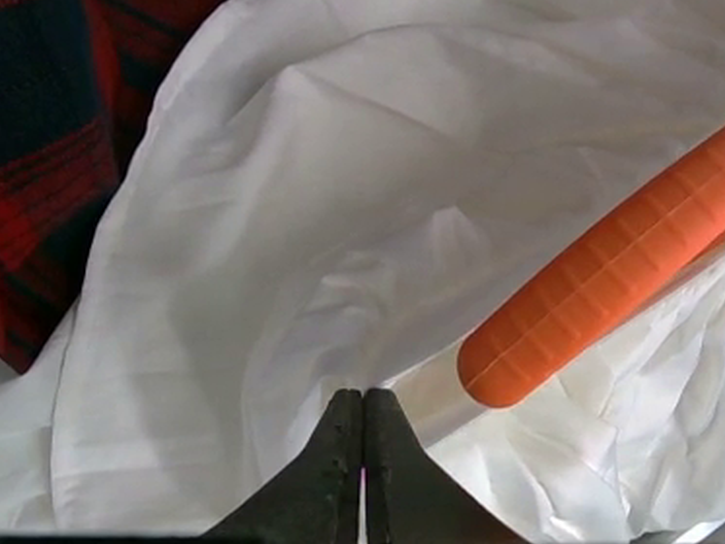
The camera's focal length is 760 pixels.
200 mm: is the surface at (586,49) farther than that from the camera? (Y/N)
Y
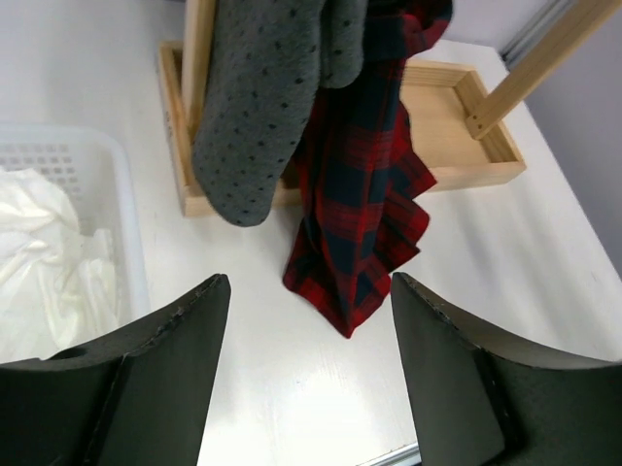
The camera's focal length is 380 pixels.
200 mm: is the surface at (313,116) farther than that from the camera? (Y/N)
Y
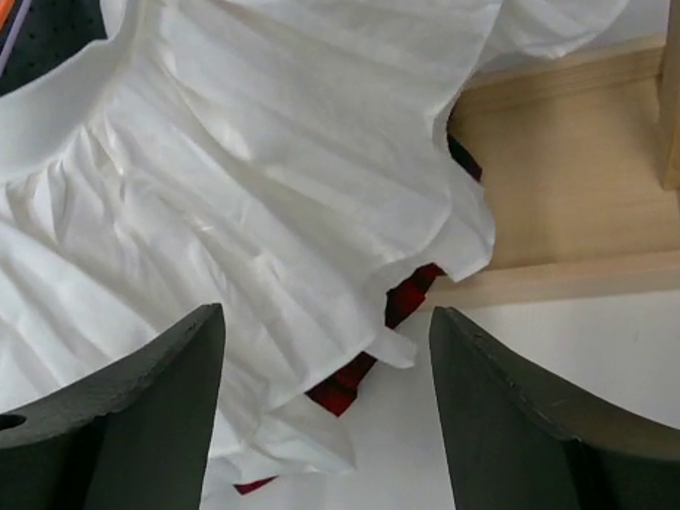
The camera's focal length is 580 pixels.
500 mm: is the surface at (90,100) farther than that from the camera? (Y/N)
N
